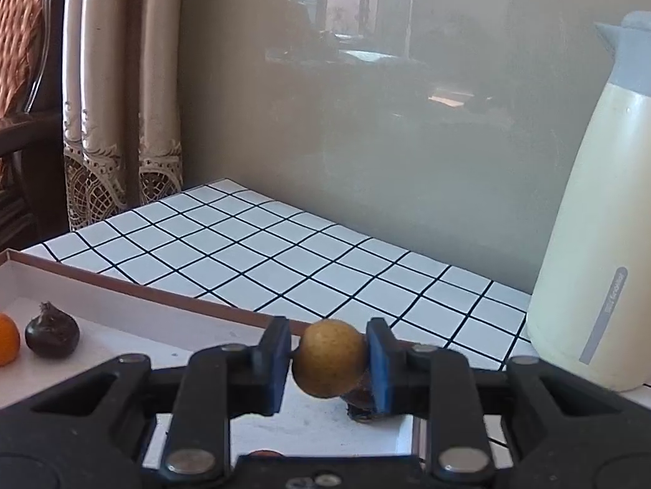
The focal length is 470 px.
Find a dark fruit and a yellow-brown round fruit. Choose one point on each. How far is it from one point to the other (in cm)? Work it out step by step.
Dark fruit: at (53, 330), depth ~ 27.7 cm
Yellow-brown round fruit: at (329, 358), depth ~ 12.3 cm
Offset across the image ~ 19.7 cm
Depth offset = 27.7 - 12.3 = 15.4 cm
Total distance = sqrt(offset across the image**2 + depth offset**2) = sqrt(19.7**2 + 15.4**2) = 25.0 cm
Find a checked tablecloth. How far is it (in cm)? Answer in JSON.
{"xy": [340, 256], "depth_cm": 46.9}
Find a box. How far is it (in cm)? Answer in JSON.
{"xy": [134, 294], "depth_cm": 30.8}
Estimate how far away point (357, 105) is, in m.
0.516
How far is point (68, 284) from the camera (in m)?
0.316
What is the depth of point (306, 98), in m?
0.555
